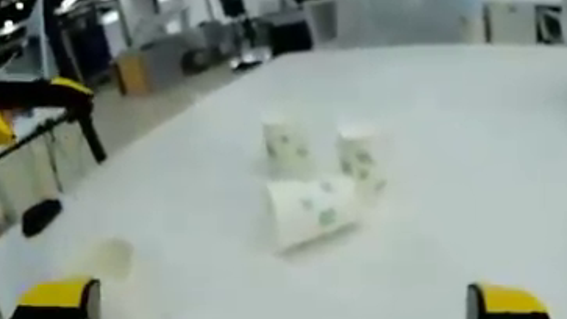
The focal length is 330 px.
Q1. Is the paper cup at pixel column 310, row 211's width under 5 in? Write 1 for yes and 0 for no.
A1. 1

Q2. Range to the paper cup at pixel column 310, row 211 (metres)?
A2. 0.294 m, roughly.

